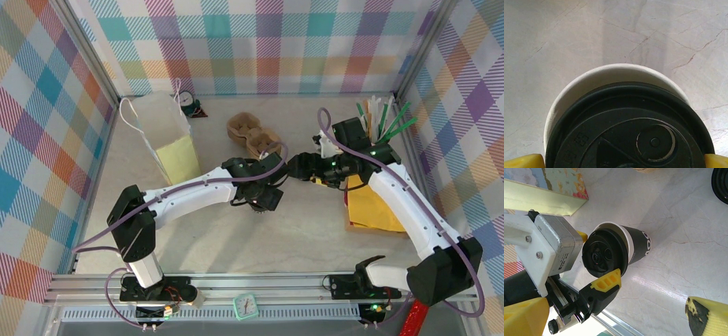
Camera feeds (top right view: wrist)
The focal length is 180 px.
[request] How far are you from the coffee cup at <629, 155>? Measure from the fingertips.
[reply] 1.4 cm.
